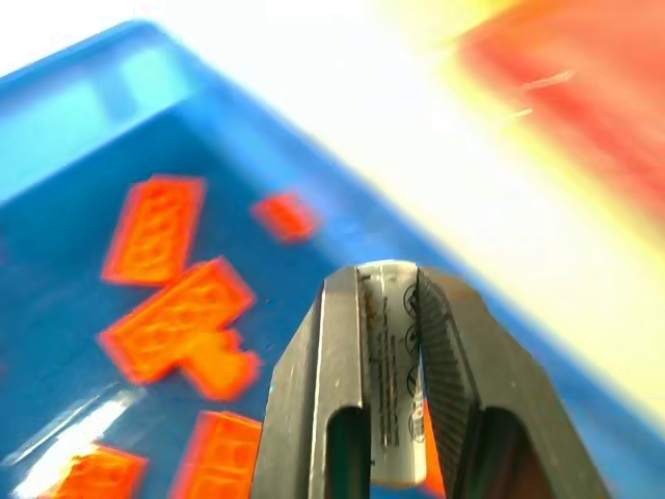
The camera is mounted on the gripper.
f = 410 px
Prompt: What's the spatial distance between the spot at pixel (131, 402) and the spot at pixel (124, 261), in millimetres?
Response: 72 millimetres

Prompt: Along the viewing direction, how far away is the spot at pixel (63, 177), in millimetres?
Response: 241 millimetres

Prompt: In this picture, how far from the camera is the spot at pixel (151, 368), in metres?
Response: 0.187 metres

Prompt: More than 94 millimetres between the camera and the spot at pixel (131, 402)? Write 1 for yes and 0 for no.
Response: 1

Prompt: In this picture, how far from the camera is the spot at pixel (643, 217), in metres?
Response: 0.249 metres

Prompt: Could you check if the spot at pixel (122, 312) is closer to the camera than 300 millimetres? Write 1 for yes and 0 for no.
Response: 1

